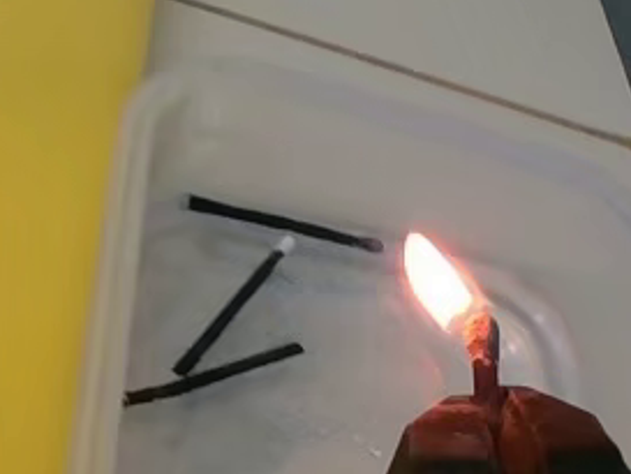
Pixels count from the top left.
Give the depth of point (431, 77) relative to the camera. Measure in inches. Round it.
14 in
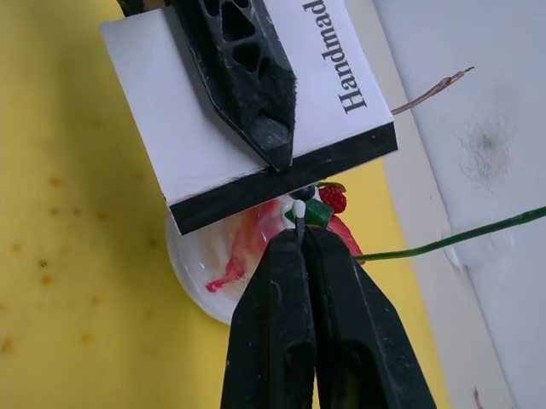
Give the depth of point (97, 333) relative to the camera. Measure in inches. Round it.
6 in
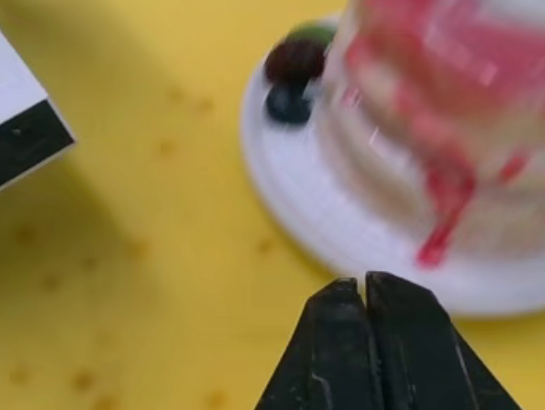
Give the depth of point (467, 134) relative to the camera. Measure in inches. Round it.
5 in
